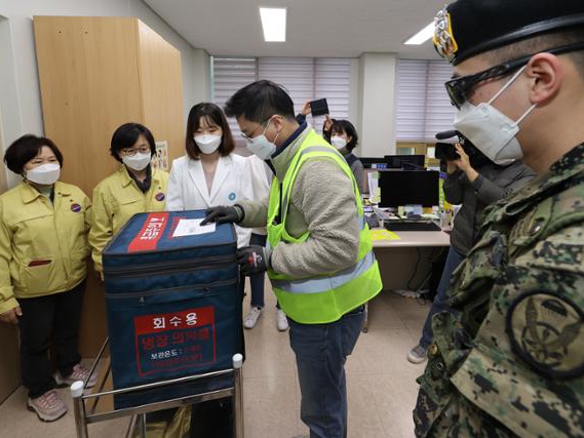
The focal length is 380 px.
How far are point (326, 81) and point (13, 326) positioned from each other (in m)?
6.08

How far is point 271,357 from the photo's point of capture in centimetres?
254

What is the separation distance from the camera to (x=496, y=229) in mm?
668

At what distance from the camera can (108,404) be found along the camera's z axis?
1.42m

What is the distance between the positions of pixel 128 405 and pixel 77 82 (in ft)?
6.50

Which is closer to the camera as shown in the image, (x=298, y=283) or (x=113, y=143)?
(x=298, y=283)

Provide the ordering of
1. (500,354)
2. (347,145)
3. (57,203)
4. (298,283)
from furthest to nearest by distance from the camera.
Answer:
(347,145)
(57,203)
(298,283)
(500,354)

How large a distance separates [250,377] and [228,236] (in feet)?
5.02

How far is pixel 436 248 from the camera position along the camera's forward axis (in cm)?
351

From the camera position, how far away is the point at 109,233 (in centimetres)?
218

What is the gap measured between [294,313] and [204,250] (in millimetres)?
463

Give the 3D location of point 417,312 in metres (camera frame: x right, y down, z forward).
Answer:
(1.05, 0.78, 3.19)

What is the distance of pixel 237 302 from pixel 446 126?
7.17m

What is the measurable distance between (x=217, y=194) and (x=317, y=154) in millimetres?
1180

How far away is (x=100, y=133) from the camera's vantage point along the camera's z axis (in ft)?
7.60

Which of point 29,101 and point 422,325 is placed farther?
point 422,325

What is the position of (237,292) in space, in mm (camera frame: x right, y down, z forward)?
(-150, 204, 1061)

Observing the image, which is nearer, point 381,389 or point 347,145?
point 381,389

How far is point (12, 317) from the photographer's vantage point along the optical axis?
1.92 metres

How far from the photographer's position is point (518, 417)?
19.3 inches

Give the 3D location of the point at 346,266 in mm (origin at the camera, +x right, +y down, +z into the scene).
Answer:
(173, 150, 1209)

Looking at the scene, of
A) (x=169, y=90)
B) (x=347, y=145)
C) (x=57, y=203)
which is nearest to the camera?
(x=57, y=203)

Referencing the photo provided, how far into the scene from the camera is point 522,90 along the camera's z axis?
610 mm
